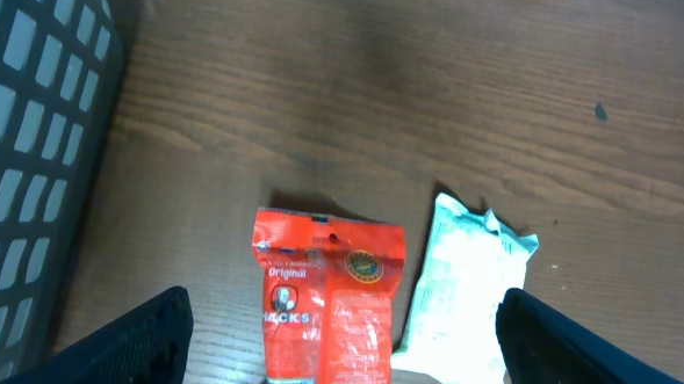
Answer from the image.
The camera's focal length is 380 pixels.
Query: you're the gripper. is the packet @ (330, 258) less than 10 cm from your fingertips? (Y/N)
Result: N
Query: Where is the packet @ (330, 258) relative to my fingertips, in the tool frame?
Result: 0.7 cm to the left; 9.4 cm down; 13.9 cm forward
